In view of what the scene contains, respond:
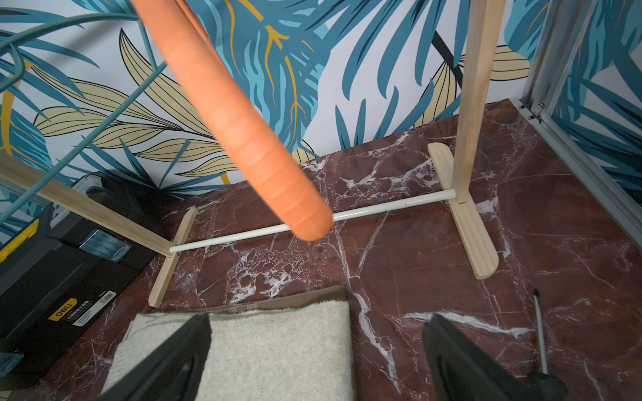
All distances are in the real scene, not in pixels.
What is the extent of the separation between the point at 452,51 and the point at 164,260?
718mm

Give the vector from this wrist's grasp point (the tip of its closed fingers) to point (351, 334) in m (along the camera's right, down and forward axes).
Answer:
(0.046, 0.114, 0.193)

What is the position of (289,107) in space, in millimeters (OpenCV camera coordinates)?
(-52, -168, 454)

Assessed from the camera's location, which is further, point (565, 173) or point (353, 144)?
point (353, 144)

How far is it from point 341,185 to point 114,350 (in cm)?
54.8

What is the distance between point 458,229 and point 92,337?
2.472ft

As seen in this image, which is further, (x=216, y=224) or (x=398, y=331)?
(x=216, y=224)

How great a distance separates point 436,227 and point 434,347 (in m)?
0.280

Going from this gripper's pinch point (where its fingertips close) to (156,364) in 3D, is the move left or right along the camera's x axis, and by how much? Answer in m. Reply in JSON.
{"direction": "left", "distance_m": 0.049}

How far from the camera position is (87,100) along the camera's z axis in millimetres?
447

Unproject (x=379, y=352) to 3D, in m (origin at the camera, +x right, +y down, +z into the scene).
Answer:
(0.080, 0.182, 0.283)

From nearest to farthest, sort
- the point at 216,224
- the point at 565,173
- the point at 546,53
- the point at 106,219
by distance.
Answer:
1. the point at 565,173
2. the point at 546,53
3. the point at 106,219
4. the point at 216,224

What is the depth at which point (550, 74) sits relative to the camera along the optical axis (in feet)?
1.209

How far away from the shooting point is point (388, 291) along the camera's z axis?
317 millimetres

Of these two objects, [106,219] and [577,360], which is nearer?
[577,360]

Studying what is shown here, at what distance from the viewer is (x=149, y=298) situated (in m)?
0.476

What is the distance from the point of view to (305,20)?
348 millimetres

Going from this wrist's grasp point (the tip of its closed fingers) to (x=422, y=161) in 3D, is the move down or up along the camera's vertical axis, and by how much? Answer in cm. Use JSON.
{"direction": "up", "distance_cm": 11.1}

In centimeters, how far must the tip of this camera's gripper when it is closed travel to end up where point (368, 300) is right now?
25.2

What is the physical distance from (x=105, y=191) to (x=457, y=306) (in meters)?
0.668

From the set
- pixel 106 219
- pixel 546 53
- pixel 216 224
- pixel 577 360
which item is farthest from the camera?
pixel 216 224

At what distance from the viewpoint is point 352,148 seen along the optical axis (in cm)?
49.9

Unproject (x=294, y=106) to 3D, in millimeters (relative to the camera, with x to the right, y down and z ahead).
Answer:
(-43, -170, 450)

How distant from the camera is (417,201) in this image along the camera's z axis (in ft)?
1.141

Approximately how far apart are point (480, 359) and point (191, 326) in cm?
9.8

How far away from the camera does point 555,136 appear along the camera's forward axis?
38.2 cm

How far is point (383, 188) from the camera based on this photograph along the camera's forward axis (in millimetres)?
411
